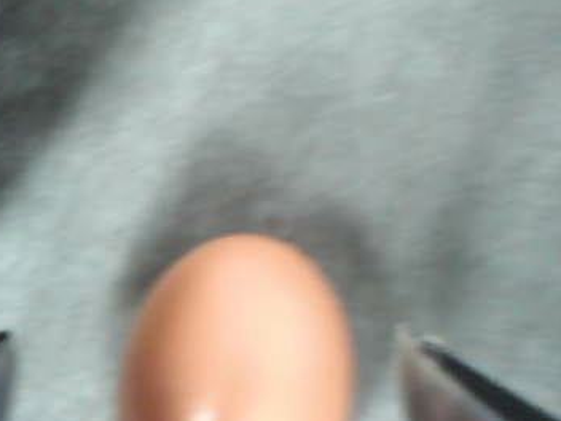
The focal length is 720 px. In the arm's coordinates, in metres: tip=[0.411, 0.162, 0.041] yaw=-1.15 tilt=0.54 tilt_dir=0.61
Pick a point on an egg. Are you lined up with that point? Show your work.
Egg: pixel (236, 364)
Spot straight below the gripper: (219, 350)
Gap right in the image ≈ 0.005 m
Gap up in the image ≈ -0.002 m
Image right, in the arm's axes = (cos(yaw), sin(yaw)) = (cos(-1.15), sin(-1.15)) = (0.408, -0.913)
Image up, in the arm's axes = (-sin(yaw), cos(yaw)) = (0.913, 0.408)
Move = gap right × image right + gap up × image up = 0.005 × (0.408, -0.913) + (-0.002) × (0.913, 0.408) = (0.000, -0.005) m
Target = tip + move = (0.411, 0.162) + (0.000, -0.005) = (0.411, 0.157) m
Distance to move = √(0.000² + (-0.005)²) = 0.005 m
Lined up (within 0.02 m)? 0.005 < 0.02, so yes
